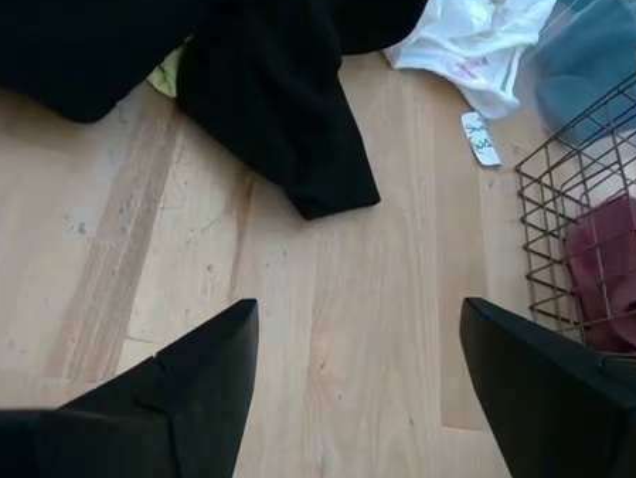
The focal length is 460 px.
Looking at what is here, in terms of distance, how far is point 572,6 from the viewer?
0.413m

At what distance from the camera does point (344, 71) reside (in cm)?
34.2

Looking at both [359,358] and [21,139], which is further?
[359,358]

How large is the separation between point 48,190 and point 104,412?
0.615 feet

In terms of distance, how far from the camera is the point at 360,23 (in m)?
0.303

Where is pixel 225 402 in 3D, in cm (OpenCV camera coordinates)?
(-1.6, 2.8, 7.9)

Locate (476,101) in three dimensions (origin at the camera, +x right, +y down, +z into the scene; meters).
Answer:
(0.137, -0.119, 0.397)

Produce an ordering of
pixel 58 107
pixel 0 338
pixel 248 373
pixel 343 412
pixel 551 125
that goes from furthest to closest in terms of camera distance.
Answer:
pixel 551 125 → pixel 343 412 → pixel 58 107 → pixel 0 338 → pixel 248 373

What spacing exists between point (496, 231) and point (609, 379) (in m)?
0.316

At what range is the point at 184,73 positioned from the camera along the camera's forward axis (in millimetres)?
247

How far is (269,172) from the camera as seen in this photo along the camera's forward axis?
0.794 feet

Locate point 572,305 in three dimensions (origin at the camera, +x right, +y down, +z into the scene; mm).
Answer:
(208, 54, 375)

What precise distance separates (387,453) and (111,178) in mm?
206

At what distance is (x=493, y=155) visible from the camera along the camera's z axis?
0.394 m

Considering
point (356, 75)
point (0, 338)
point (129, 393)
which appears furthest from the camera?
point (356, 75)

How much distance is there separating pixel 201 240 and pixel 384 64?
8.77 inches

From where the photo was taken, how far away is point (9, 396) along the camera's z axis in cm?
17.7

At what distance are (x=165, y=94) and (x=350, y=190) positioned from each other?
121 mm

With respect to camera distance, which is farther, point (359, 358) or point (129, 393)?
point (359, 358)

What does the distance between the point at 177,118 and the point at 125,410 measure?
22.6cm

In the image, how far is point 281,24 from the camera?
9.37 inches

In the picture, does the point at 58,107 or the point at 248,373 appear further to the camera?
the point at 58,107

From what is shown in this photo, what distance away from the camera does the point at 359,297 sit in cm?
27.7
